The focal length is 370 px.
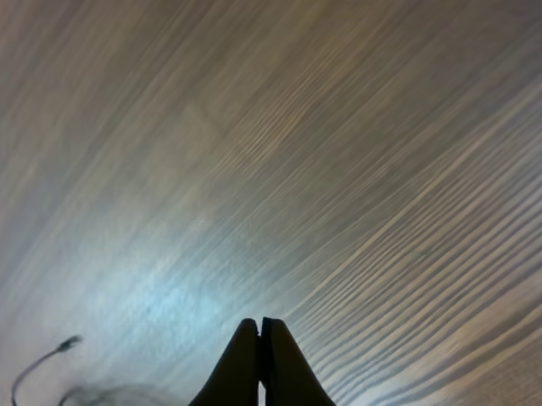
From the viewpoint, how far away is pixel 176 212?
0.383 m

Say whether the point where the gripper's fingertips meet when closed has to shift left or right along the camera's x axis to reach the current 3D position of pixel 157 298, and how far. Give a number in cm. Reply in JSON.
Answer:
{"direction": "left", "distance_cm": 12.3}

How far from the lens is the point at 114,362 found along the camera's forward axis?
427mm

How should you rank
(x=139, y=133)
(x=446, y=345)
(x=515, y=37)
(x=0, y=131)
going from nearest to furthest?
(x=515, y=37) → (x=446, y=345) → (x=139, y=133) → (x=0, y=131)

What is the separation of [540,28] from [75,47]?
44.0cm

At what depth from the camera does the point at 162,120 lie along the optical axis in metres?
0.377

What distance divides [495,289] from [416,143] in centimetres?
13.6

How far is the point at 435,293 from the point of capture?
317 millimetres

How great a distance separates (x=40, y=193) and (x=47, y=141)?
0.064 m

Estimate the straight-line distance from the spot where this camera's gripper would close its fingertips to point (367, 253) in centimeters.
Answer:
25.1

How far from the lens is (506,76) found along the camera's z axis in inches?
11.22

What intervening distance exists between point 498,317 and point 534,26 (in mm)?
230

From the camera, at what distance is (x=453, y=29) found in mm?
292

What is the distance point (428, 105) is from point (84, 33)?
36.3 centimetres

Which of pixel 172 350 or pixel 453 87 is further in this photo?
pixel 172 350

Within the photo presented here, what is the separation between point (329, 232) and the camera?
1.110 feet

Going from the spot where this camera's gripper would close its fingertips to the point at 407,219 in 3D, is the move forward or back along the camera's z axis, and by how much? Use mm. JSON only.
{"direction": "forward", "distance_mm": 222}

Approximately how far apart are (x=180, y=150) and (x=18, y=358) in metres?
0.369

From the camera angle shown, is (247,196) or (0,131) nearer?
(247,196)

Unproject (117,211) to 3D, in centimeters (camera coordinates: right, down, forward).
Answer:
(-17.1, 1.0, 40.5)

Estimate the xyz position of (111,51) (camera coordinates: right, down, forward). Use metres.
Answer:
(-0.171, -0.163, 0.387)

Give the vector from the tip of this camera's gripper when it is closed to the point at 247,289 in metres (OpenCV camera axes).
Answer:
(-0.021, 0.052, 0.273)

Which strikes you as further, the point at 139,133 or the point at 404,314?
the point at 139,133

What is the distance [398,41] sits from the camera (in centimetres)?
30.5

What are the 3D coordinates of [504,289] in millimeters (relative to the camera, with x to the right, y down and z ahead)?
(191, 71, 301)

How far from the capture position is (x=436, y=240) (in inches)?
12.29

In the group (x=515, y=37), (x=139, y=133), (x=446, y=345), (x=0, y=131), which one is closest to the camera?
(x=515, y=37)
